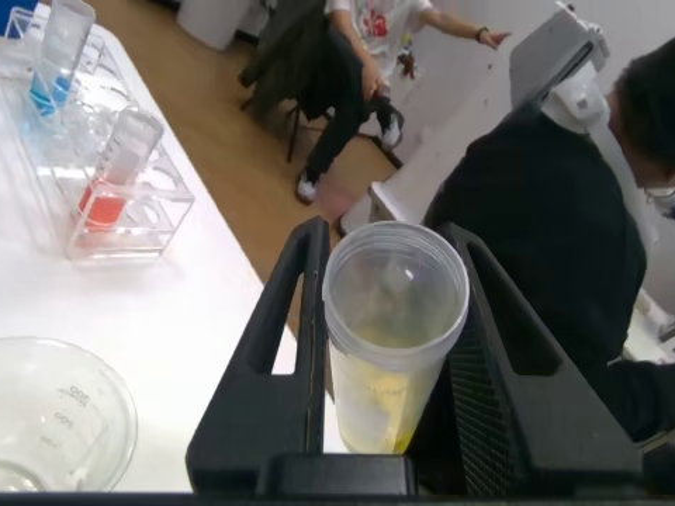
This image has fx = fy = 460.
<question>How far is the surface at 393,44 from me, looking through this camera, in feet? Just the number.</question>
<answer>7.7</answer>
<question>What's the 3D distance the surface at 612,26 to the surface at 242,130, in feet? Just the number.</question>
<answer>7.2</answer>
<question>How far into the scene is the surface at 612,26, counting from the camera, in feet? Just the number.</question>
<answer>8.5</answer>
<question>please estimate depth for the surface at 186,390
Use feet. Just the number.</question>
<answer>1.1</answer>
